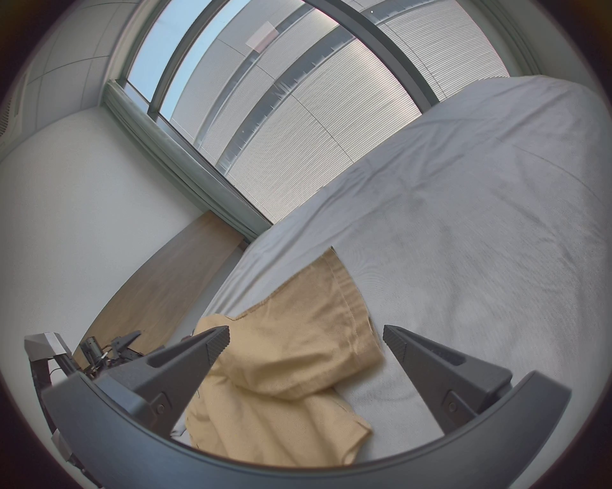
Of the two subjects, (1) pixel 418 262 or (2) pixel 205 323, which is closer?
(1) pixel 418 262

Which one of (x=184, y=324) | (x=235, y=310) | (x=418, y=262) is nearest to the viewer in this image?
(x=418, y=262)

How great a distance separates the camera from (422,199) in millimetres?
227

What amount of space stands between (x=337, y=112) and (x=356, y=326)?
1102mm

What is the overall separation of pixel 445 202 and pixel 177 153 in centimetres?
155.7

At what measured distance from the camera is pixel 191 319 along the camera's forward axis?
0.798 meters

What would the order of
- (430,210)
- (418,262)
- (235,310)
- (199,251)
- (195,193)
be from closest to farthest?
1. (418,262)
2. (430,210)
3. (235,310)
4. (199,251)
5. (195,193)

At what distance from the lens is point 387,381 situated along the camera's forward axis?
0.104 metres

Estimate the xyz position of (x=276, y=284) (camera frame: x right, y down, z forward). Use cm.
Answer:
(-7.6, 10.2, 41.9)

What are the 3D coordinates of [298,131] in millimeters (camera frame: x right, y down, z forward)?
(-43, -720, 921)

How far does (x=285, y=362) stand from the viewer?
0.531ft

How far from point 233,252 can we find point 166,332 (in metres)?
0.741

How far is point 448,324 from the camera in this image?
0.100 metres

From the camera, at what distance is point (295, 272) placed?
1.256ft

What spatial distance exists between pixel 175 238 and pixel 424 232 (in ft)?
4.254

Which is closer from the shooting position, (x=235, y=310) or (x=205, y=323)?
(x=205, y=323)

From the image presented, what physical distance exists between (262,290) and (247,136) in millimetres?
1078

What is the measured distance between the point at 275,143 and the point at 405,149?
2.808 ft

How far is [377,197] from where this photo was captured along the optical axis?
348 mm

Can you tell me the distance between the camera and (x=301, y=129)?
0.913 meters

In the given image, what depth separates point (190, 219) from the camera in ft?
3.876

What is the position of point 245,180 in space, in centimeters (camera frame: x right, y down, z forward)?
(-46.9, -50.1, 119.0)
